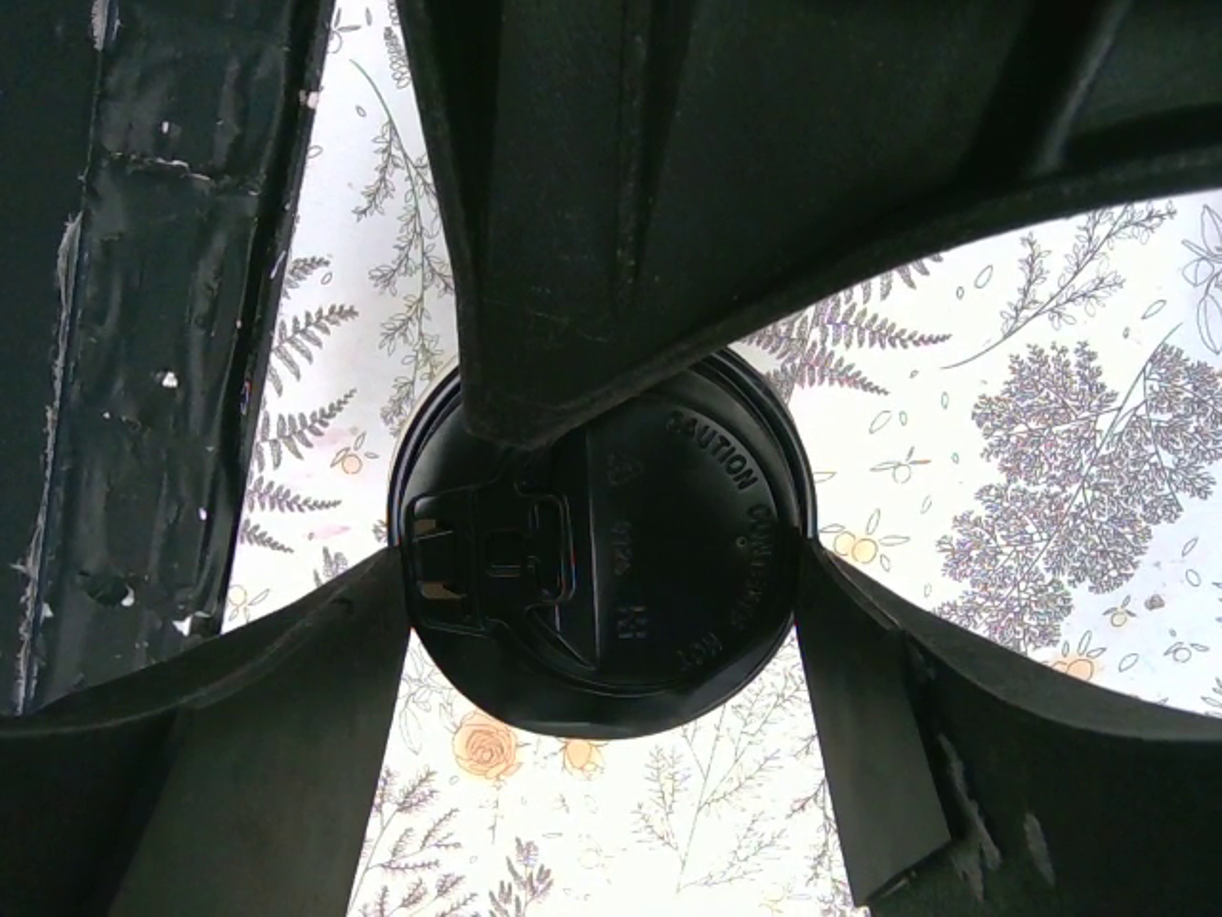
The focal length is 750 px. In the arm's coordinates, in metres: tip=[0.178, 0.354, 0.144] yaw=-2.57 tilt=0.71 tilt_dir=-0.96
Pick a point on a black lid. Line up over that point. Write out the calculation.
Black lid: pixel (604, 574)
Spot straight below the gripper: (604, 563)
Error right in the image ≈ 0.000 m
Error up in the image ≈ 0.000 m
Image right, in the arm's axes = (cos(yaw), sin(yaw)) = (cos(-2.57), sin(-2.57)) = (-0.841, -0.541)
Image up, in the arm's axes = (-sin(yaw), cos(yaw)) = (0.541, -0.841)
Move = error right · image right + error up · image up = 0.000 · (-0.841, -0.541) + 0.000 · (0.541, -0.841) = (0.000, 0.000) m
Target = tip + move = (0.178, 0.354) + (0.000, 0.000) = (0.178, 0.354) m
Length of the move = √(0.000² + 0.000²) = 0.000 m
Lined up already (within 0.02 m)? 0.000 < 0.02, so yes
